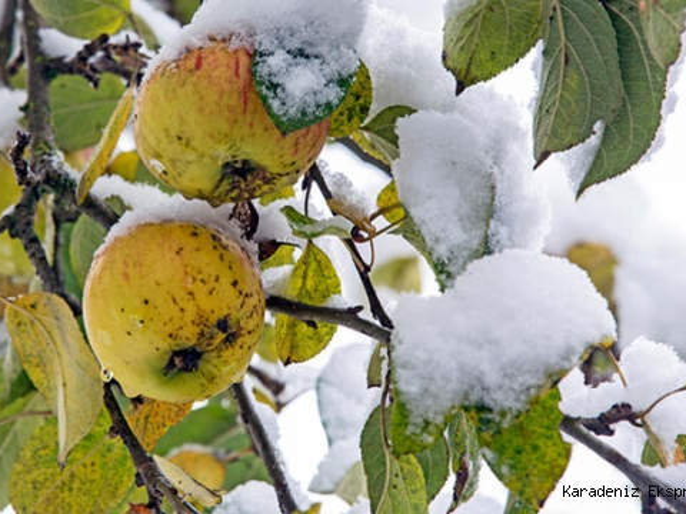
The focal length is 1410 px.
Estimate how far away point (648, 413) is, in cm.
53.5
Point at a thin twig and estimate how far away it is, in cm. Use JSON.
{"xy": [355, 259], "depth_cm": 51.8}
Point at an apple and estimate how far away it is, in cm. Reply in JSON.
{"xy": [217, 129], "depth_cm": 48.5}
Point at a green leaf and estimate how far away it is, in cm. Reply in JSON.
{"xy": [57, 363], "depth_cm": 54.7}
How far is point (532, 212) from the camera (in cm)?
49.2
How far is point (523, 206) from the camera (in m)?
0.490
